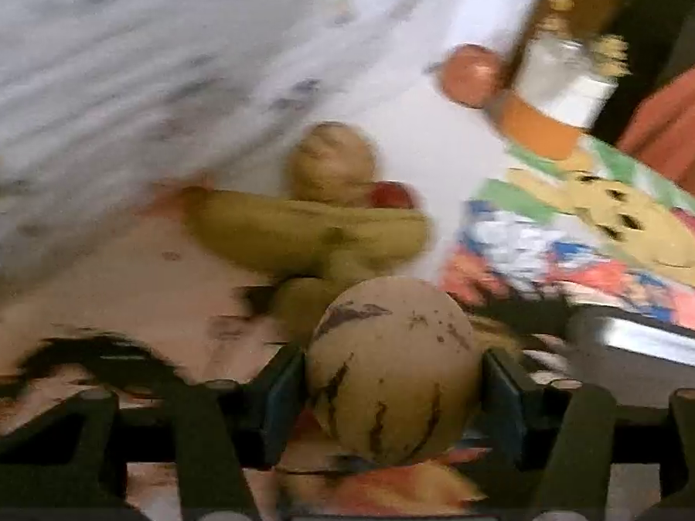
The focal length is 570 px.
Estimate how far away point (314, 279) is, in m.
0.246
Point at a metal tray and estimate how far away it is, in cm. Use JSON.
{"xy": [642, 360], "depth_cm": 31.8}
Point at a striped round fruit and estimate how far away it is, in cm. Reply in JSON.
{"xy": [393, 356], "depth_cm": 13.3}
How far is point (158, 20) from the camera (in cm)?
16.3
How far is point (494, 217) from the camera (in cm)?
38.6
